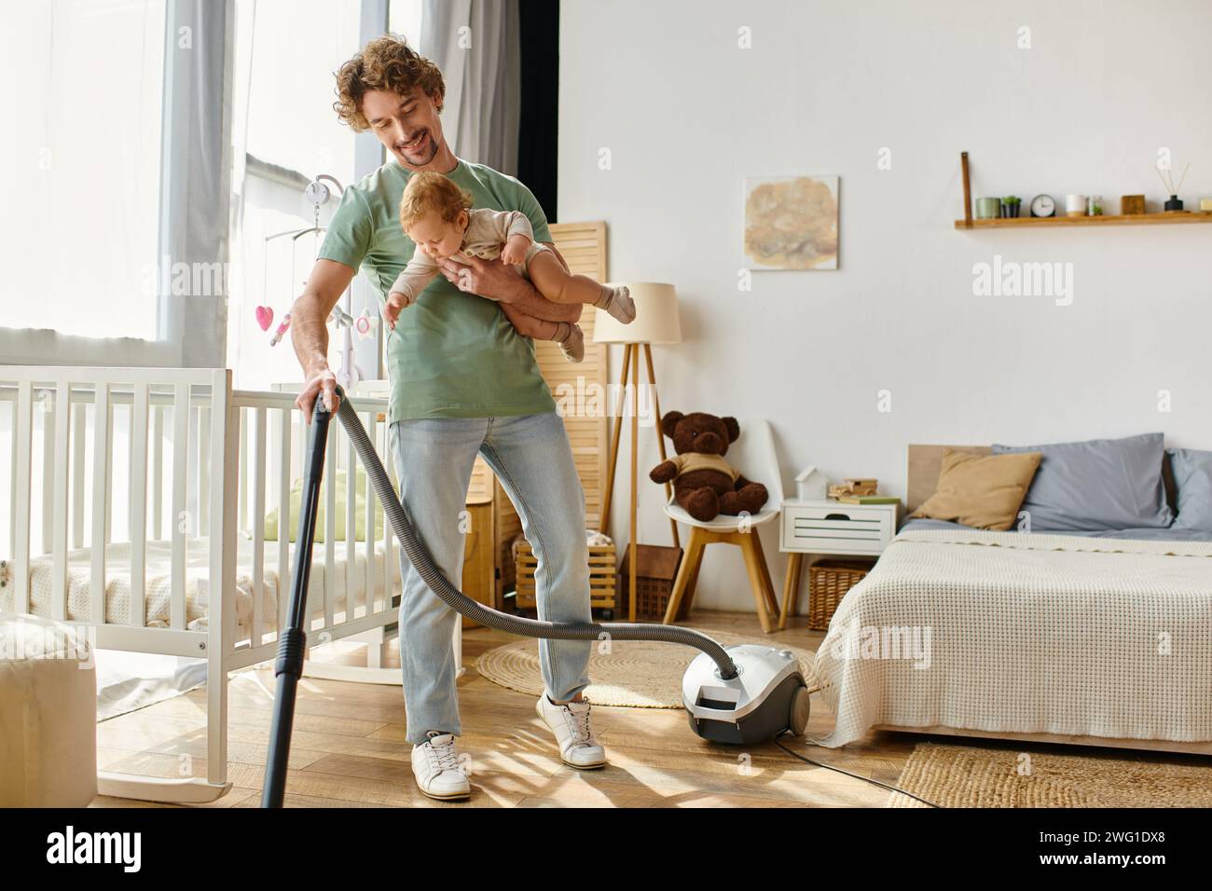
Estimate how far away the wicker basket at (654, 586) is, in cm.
399.6
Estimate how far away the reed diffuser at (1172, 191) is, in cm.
364.5
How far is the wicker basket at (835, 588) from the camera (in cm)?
369.5
